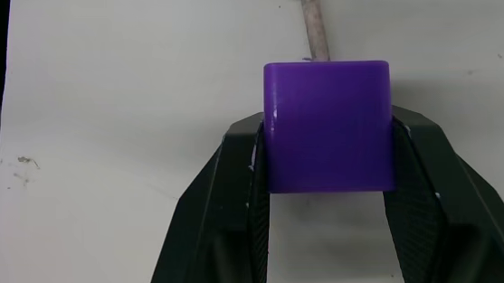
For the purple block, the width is three centimetres.
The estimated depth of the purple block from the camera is eight centimetres.
